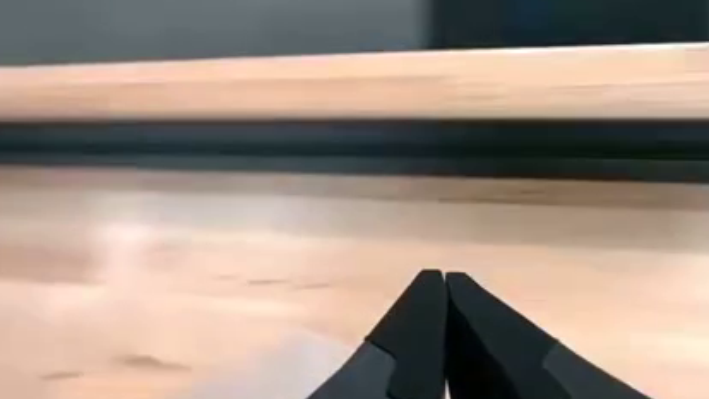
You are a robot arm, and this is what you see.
Measured from the camera, the point at [584, 250] is 19.3 centimetres away.
Measured from the camera, the point at [641, 377] is 19.0 centimetres away.
Measured from the camera, the point at [103, 245] is 25.2 centimetres away.
Measured from the camera, the point at [199, 101] is 21.7 centimetres away.
Measured from the camera, the point at [211, 377] is 24.3 centimetres away.
Measured from the camera, the point at [451, 124] is 19.0 centimetres away.
A straight line from the point at [199, 101] to the point at [103, 245] would be 8.5 centimetres long.
The actual distance between the point at [584, 250] and the point at [211, 377] is close to 16.3 centimetres.
